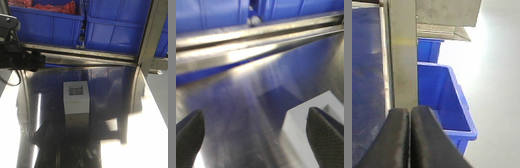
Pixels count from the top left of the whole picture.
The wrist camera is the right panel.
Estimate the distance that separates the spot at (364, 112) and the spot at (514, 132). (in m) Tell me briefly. Somewhere around 1.21 m.
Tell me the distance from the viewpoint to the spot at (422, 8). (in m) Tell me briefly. About 0.68 m from the camera.
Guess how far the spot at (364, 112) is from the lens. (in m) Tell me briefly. It's about 0.37 m away.
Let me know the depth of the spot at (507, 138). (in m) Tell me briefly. About 1.48 m from the camera.
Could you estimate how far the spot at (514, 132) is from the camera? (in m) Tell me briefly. Close to 1.51 m.
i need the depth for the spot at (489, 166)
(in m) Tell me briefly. I'd say 1.36 m.
